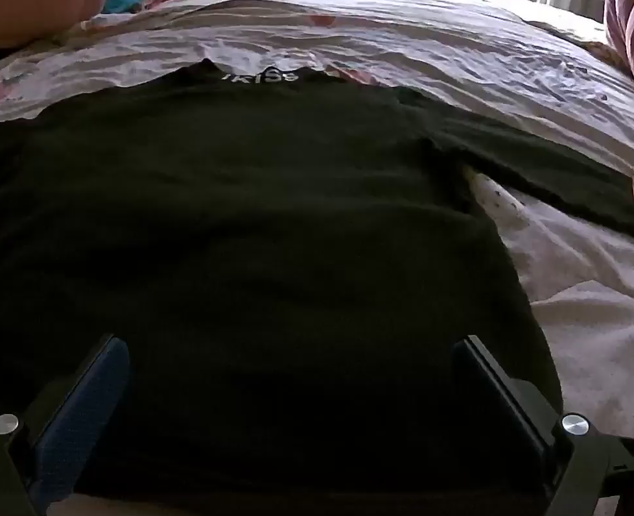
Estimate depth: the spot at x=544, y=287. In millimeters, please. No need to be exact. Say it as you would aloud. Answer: two hundred twenty-three millimetres
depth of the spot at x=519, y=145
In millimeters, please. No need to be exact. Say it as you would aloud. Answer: three hundred forty-eight millimetres
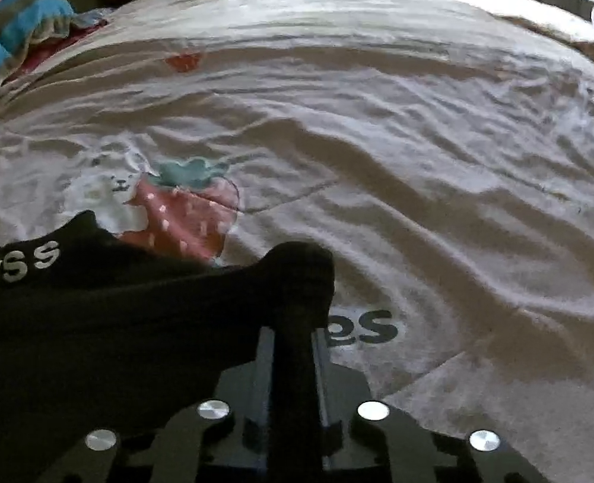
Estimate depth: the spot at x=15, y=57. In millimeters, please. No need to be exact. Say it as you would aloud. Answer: four hundred eighty-five millimetres
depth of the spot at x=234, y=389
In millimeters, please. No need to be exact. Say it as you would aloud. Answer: eighty-four millimetres
